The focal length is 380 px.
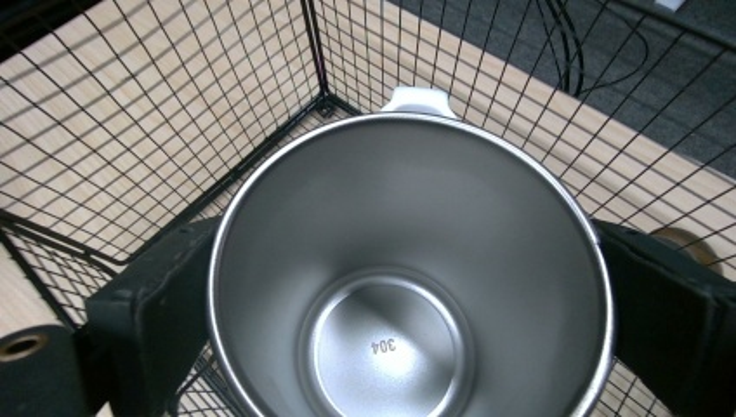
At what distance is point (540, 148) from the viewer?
0.291 m

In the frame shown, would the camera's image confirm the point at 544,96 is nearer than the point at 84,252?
No

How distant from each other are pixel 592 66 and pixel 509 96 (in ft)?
3.492

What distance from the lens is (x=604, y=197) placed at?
272 mm

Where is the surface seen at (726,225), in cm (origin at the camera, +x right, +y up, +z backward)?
(24.9, -1.2, -26.0)

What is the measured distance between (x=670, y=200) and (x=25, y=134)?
0.509 m

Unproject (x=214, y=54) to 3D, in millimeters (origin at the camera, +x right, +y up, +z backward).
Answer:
(-140, 141, -345)

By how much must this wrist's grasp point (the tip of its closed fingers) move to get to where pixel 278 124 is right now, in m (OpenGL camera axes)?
(-0.082, 0.075, -0.198)

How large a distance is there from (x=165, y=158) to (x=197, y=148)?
0.025 metres

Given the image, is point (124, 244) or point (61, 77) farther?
point (61, 77)

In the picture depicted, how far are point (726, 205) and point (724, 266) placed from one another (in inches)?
1.87

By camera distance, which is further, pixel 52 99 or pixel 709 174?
pixel 52 99

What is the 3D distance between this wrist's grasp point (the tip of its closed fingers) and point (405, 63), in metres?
0.259

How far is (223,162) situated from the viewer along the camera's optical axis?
29.5 cm

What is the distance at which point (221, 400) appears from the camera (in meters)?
0.226

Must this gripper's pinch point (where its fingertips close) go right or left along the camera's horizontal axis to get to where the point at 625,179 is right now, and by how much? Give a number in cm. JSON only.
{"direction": "right", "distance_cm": 18.1}

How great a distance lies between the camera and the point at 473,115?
307 millimetres

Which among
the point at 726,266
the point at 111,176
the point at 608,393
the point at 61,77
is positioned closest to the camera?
the point at 608,393

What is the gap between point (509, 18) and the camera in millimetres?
1197

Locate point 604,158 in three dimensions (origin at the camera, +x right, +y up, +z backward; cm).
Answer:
(18.0, 3.7, -28.4)

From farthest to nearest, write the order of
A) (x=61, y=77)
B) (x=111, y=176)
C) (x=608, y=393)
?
1. (x=61, y=77)
2. (x=111, y=176)
3. (x=608, y=393)

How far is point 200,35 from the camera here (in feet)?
1.170

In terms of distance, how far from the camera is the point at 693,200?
0.883ft

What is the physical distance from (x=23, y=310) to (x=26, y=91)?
20.4 cm

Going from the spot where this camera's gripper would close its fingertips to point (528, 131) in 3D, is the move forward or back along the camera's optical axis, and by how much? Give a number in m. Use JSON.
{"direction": "forward", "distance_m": 0.185}

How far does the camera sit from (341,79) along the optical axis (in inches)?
12.96

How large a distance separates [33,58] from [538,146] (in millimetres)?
457
